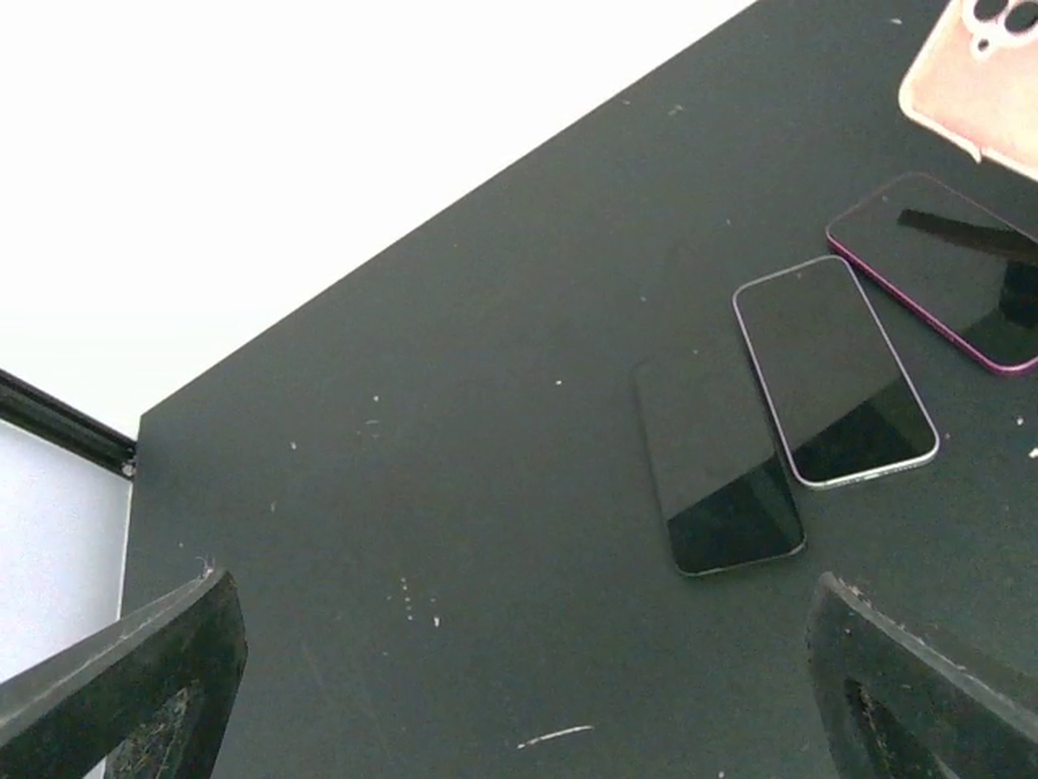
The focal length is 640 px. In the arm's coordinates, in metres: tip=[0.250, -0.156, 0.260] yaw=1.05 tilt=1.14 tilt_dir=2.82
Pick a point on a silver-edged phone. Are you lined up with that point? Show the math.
Silver-edged phone: at (834, 370)
Where the gripper would land if lowered vertically: below the picture
Offset right in the picture ≈ 0.086 m
Offset up in the picture ≈ 0.198 m
Picture right, in the arm's axes = (cos(yaw), sin(yaw)) = (cos(1.05), sin(1.05)) = (0.498, 0.867)
Picture up, in the arm's axes = (-sin(yaw), cos(yaw)) = (-0.867, 0.498)
Move = offset right × picture right + offset up × picture up = 0.086 × (0.498, 0.867) + 0.198 × (-0.867, 0.498) = (-0.129, 0.173) m
Target = tip + move = (0.250, -0.156) + (-0.129, 0.173) = (0.121, 0.017) m
Length of the move = √((-0.129)² + 0.173²) = 0.216 m
Lined up (within 0.02 m)? 0.216 ≥ 0.02, so no
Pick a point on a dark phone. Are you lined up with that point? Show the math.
Dark phone: at (717, 471)
Where the gripper would land if lowered vertically: below the picture
Offset right in the picture ≈ 0.011 m
Offset up in the picture ≈ 0.153 m
Picture right, in the arm's axes = (cos(yaw), sin(yaw)) = (cos(1.05), sin(1.05)) = (0.498, 0.867)
Picture up, in the arm's axes = (-sin(yaw), cos(yaw)) = (-0.867, 0.498)
Move = offset right × picture right + offset up × picture up = 0.011 × (0.498, 0.867) + 0.153 × (-0.867, 0.498) = (-0.127, 0.086) m
Target = tip + move = (0.250, -0.156) + (-0.127, 0.086) = (0.123, -0.070) m
Length of the move = √((-0.127)² + 0.086²) = 0.153 m
Lined up (within 0.02 m)? 0.153 ≥ 0.02, so no
